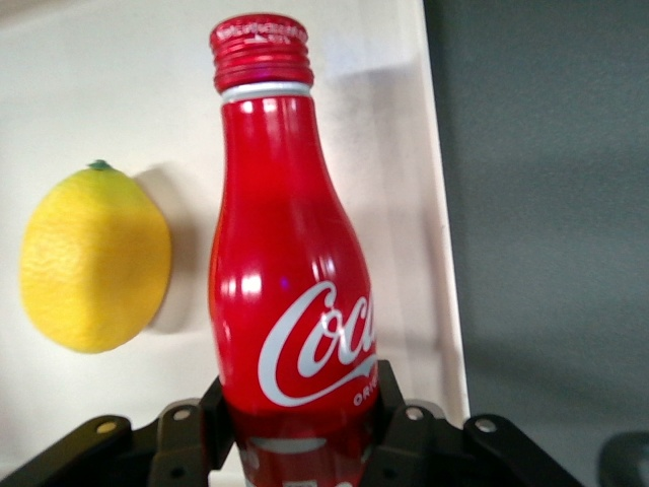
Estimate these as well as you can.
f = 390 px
Let's figure out how wide the lemon is. [inches] Answer: approximately 2.8 in
What is the depth value of the lemon in inches? Answer: approximately 6.0 in
Given the bottle and the tray, return the one farther from the camera. Answer: the tray
